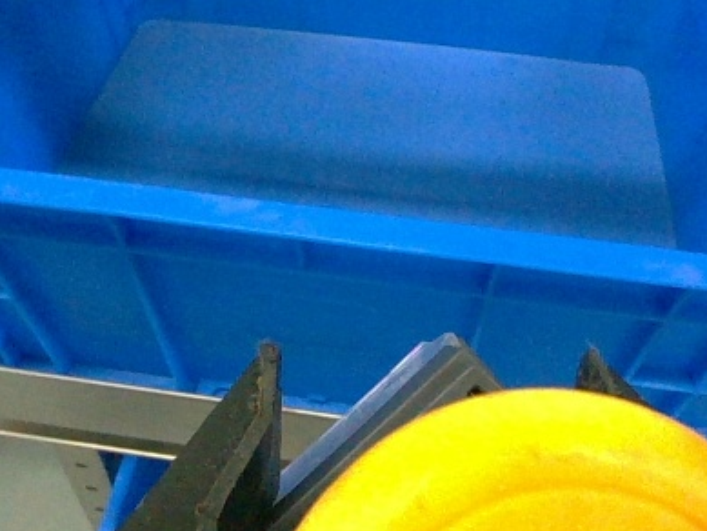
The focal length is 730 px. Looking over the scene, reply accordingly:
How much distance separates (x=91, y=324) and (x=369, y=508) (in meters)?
0.302

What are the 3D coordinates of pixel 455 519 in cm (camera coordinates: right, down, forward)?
(0.9, 2.1, 6.4)

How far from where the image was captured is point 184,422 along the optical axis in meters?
0.394

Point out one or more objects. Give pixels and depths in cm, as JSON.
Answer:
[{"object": "yellow button", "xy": [547, 520], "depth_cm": 6.4}]

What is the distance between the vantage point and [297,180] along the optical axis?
480mm

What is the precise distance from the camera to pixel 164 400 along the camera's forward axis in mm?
376

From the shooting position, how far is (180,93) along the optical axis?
51.9 centimetres

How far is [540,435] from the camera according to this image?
0.228ft

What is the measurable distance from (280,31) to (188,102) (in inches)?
3.82

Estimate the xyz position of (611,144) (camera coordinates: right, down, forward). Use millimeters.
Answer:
(176, -83, 498)

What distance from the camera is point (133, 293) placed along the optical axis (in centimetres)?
30.9

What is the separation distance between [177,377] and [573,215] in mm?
263

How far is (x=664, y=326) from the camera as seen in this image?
0.270 meters

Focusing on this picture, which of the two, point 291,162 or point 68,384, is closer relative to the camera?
point 68,384

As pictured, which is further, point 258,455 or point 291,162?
point 291,162

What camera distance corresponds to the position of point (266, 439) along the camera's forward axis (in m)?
0.082

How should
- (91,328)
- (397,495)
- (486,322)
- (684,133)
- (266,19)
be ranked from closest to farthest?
(397,495), (486,322), (91,328), (684,133), (266,19)

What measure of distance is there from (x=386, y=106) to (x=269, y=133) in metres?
0.085
